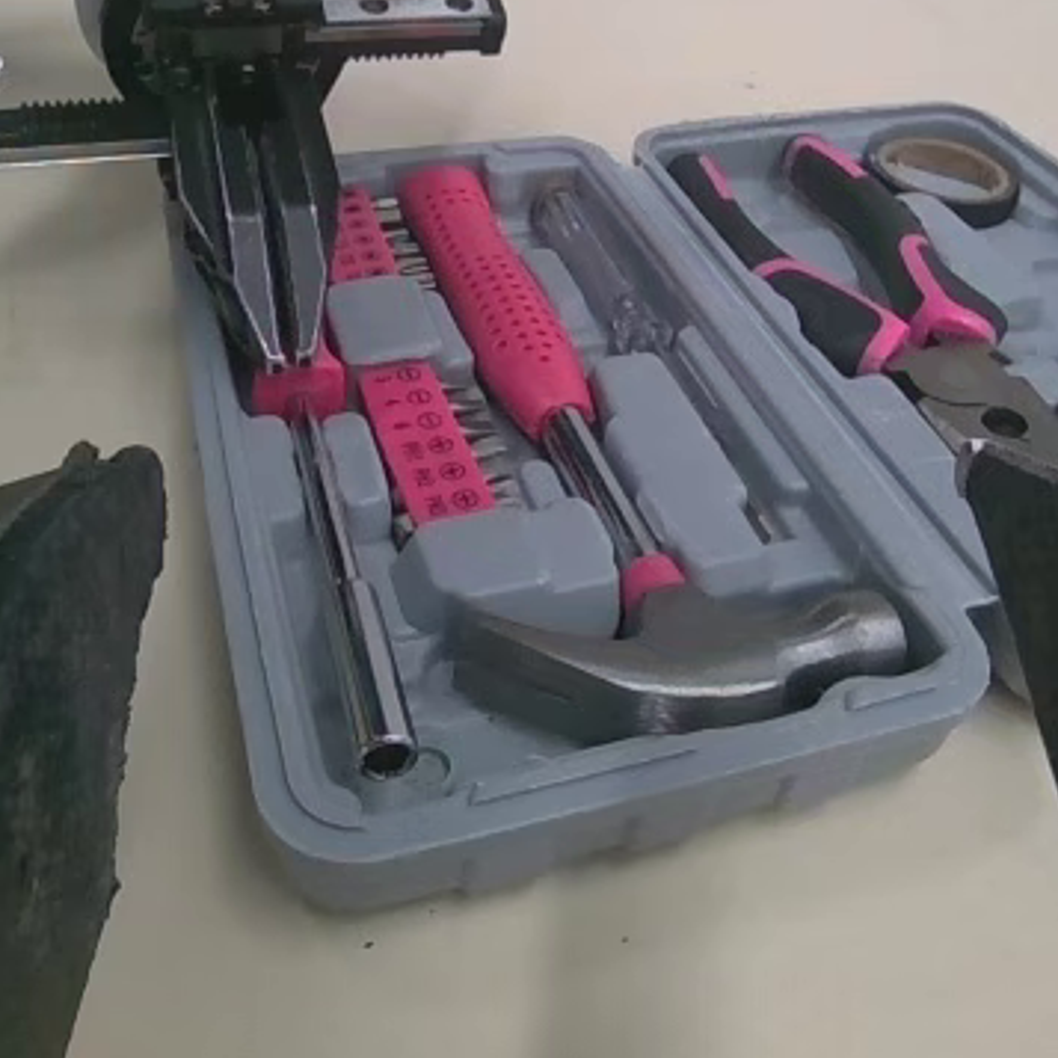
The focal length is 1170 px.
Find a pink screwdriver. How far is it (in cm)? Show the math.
Position in the image: (531, 371)
Endpoints: (504, 410), (581, 372)
Apparent span = √((581 − 504)² + (410 − 372)²) = 86 px
Actual span ≈ 1.8 cm
Distance = focal length × actual span ÷ apparent span = 1170 × 1.8 ÷ 86 = 24.5 cm
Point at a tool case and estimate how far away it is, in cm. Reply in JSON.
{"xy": [795, 481], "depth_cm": 22.5}
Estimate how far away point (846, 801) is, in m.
0.18
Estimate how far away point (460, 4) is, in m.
0.26
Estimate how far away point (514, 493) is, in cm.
22.7
